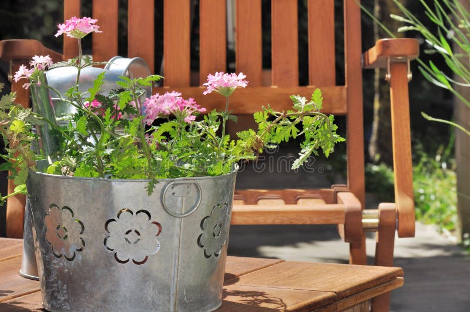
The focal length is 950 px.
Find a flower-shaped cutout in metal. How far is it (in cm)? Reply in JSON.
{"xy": [63, 232], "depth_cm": 93.3}
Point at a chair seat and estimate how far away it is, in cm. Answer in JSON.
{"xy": [286, 207], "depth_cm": 138.2}
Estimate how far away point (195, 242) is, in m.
0.942
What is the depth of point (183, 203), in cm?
92.3
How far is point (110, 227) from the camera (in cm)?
92.1
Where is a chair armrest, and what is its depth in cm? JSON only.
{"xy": [399, 121], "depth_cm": 144.6}
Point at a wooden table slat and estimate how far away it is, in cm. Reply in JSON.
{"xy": [321, 277], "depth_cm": 109.0}
